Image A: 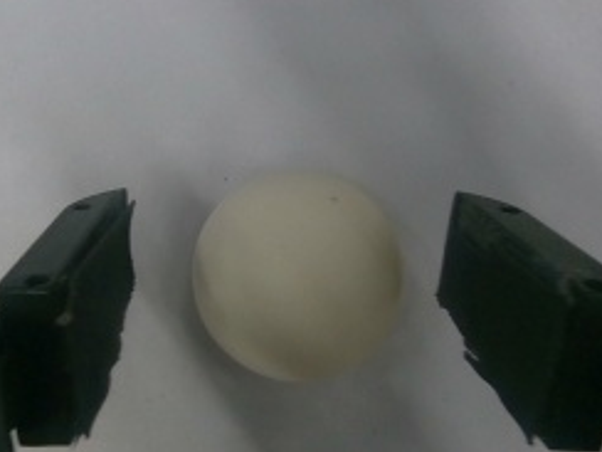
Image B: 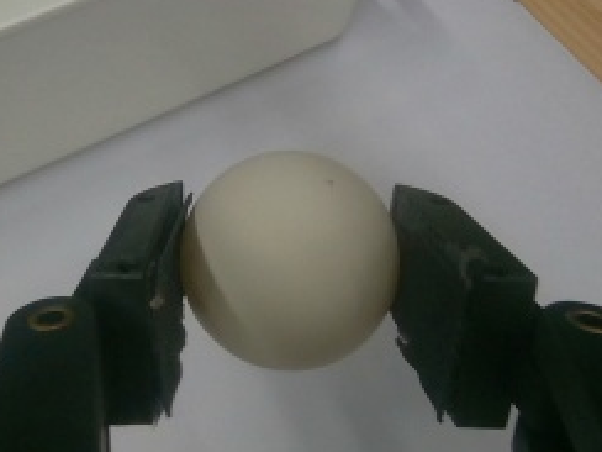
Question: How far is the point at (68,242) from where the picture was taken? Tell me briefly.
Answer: Maybe 23.2 cm.

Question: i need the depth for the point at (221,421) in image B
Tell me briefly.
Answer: Approximately 21.4 cm.

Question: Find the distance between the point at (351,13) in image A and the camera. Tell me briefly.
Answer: Around 12.4 cm.

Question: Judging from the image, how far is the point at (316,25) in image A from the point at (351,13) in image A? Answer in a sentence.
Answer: It's about 0.9 cm.

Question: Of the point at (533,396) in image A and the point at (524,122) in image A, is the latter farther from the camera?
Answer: Yes.

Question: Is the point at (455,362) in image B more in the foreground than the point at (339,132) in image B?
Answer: Yes.

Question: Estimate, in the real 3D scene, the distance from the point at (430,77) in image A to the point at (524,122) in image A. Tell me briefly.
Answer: approx 2.5 cm

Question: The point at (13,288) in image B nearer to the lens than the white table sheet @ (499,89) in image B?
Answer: Yes.

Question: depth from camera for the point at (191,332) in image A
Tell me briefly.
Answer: Close to 12.2 cm.

